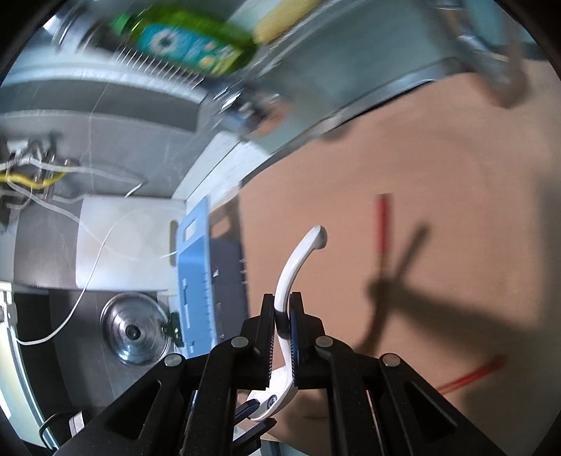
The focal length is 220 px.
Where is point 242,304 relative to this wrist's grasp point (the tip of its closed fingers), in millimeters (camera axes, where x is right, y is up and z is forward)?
(-61, -56, 186)

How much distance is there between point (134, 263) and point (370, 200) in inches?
23.87

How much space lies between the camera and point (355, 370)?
0.064 metres

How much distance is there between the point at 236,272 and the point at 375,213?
228 mm

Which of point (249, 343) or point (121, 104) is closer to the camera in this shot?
point (249, 343)

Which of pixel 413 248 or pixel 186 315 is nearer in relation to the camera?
pixel 413 248

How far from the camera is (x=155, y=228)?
0.567 metres

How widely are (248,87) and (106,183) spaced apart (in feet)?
1.886

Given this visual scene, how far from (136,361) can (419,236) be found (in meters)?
0.919

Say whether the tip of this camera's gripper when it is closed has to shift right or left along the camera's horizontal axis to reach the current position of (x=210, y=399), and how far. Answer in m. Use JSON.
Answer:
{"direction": "left", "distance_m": 0.023}

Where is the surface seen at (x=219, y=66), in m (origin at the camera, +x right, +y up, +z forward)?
(-0.099, 0.281, 0.247)

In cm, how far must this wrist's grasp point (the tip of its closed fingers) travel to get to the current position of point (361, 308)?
8.3

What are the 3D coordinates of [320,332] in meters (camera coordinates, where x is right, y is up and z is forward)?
(0.018, -0.042, 0.094)

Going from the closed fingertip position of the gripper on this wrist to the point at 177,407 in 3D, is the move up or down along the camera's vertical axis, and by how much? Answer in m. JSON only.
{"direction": "down", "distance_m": 0.018}

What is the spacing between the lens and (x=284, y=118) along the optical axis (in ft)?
0.491

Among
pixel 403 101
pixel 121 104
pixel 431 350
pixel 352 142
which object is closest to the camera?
pixel 431 350

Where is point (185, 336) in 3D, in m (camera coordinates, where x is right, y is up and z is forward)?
(-0.198, -0.192, 0.383)

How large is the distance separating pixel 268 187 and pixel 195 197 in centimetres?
36.8

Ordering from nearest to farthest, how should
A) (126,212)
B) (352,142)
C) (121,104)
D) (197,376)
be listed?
(197,376), (352,142), (121,104), (126,212)

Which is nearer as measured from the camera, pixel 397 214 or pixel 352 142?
pixel 397 214

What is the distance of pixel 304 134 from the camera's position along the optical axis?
274 millimetres

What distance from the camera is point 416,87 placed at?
0.503ft

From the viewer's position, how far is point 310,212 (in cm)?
22.5

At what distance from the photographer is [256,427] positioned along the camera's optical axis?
0.119m

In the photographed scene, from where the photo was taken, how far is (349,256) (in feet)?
0.611

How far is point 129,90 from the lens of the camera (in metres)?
0.281

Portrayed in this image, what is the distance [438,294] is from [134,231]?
681 millimetres
